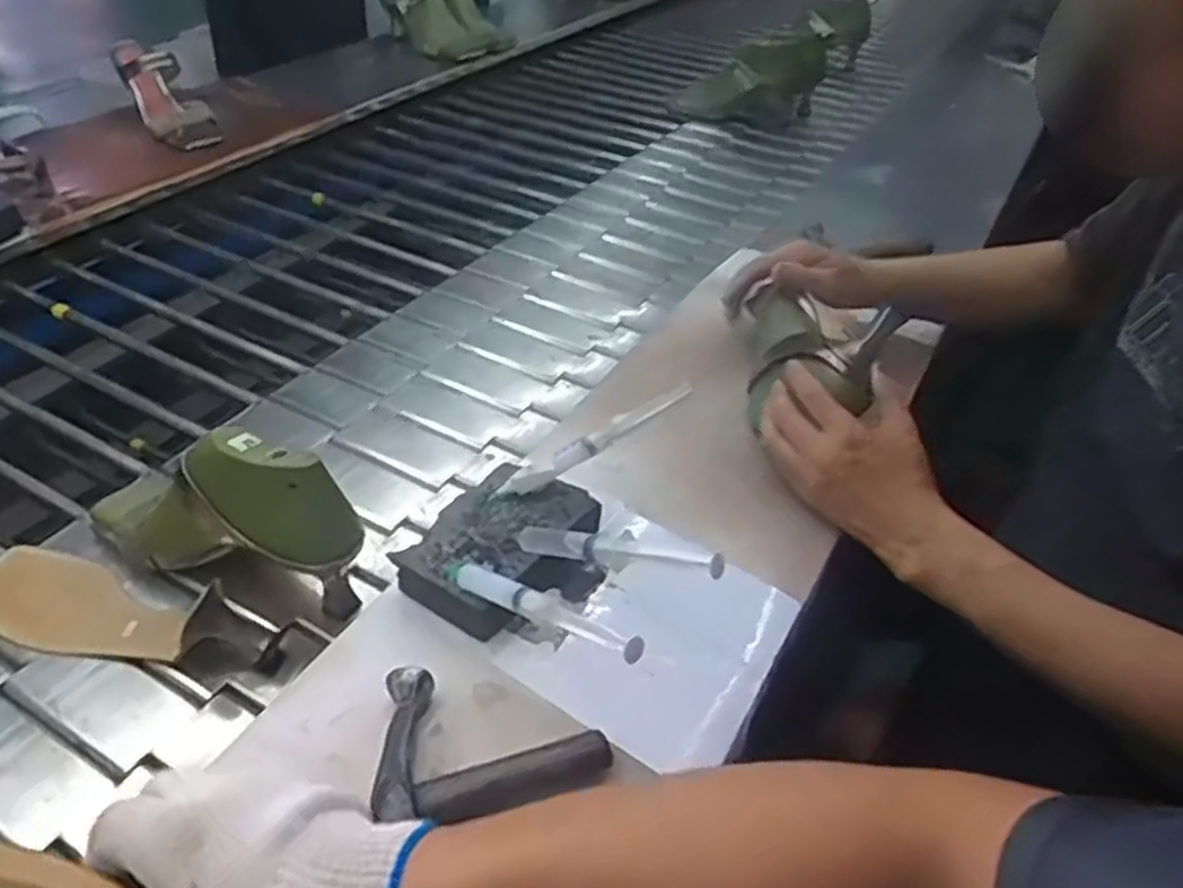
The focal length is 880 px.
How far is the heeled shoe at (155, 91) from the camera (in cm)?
124.9
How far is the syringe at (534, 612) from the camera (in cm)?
52.7
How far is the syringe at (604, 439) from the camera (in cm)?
64.8
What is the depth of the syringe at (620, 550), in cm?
55.0
